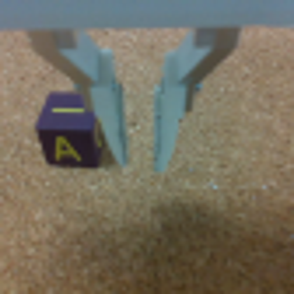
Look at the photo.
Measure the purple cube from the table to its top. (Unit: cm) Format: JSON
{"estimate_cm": 3.6}
